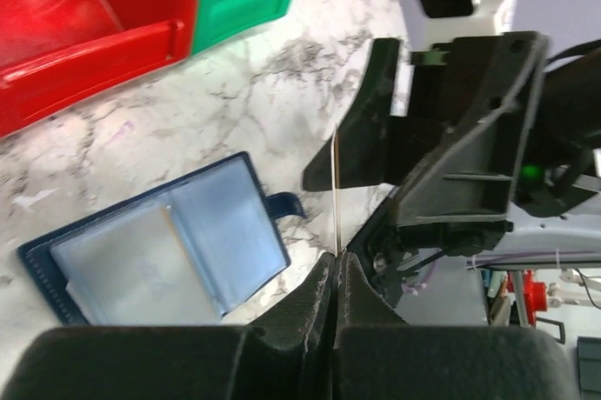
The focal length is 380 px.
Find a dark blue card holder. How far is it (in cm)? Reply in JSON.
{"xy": [165, 258], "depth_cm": 23.2}
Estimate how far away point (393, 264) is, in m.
0.508
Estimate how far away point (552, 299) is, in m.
1.446
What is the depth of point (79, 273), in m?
0.191
